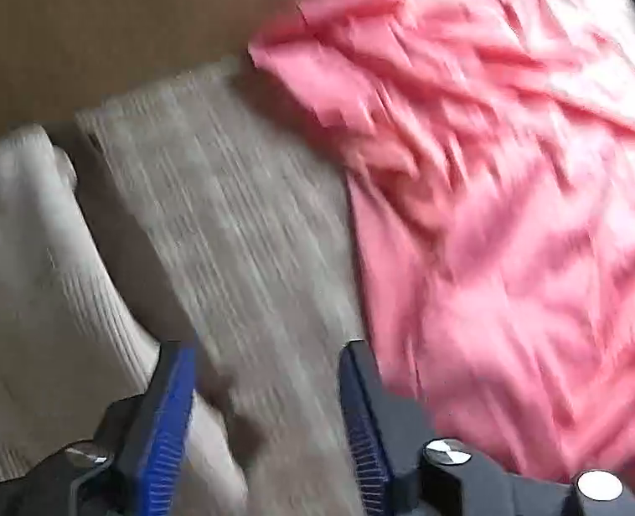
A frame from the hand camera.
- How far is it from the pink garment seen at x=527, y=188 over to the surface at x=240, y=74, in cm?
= 25
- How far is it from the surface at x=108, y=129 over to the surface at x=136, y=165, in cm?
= 5
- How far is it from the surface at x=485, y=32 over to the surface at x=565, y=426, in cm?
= 36
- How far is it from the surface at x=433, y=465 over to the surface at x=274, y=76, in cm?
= 38
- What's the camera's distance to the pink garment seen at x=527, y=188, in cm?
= 37
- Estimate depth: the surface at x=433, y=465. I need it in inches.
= 3
